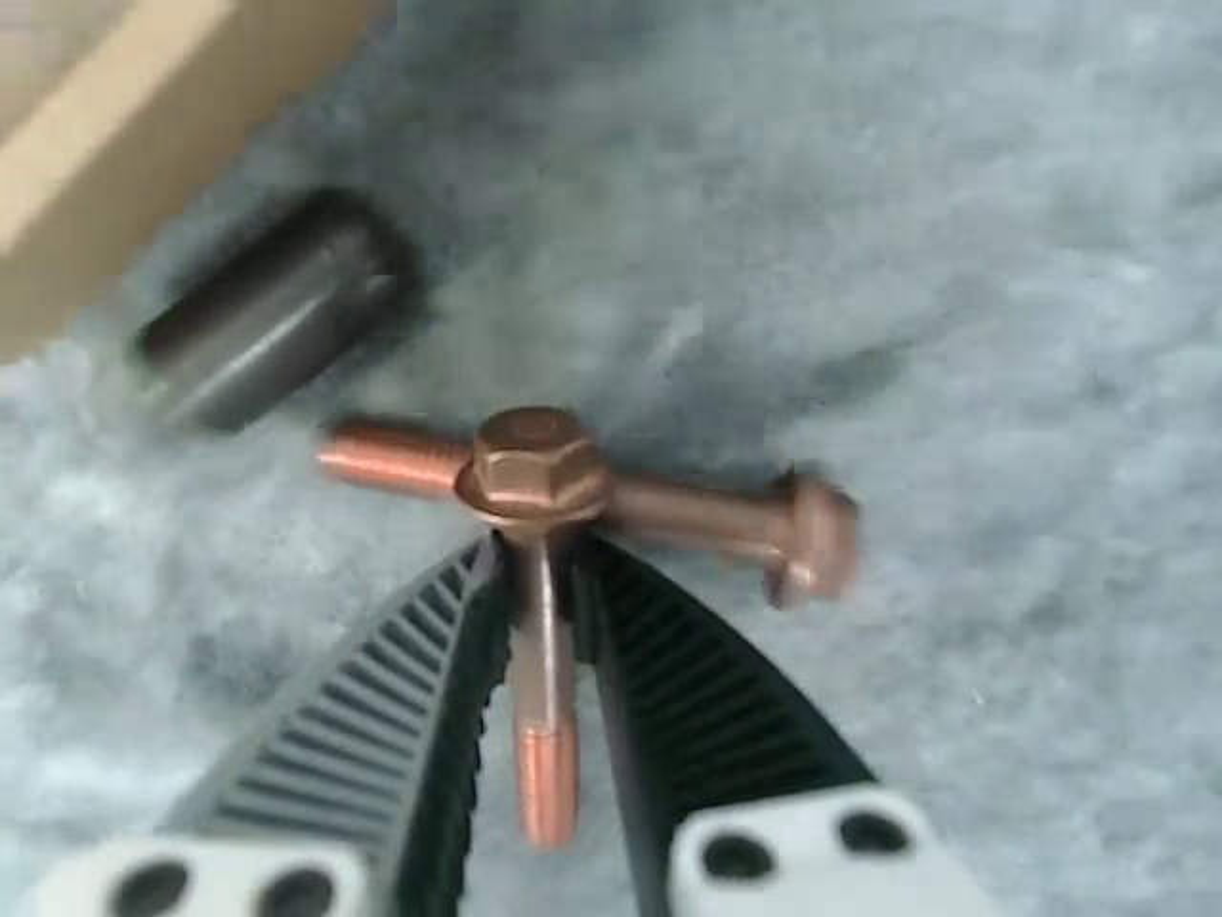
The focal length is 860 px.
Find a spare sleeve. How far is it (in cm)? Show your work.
Position in the image: (268, 335)
Edge pixels: (230, 258), (318, 373)
Apparent size = √((318 - 230)² + (373 - 258)²) = 145 px
Real size ≈ 1.7 cm
Depth = focal length · real size / apparent size = 860 · 1.7 / 145 = 10.1 cm
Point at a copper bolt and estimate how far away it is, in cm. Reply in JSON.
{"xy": [543, 642], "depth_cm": 12.0}
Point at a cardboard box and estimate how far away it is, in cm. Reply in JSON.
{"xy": [136, 136], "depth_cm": 7.8}
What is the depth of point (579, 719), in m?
0.132
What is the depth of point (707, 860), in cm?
7.4
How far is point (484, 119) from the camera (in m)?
0.113
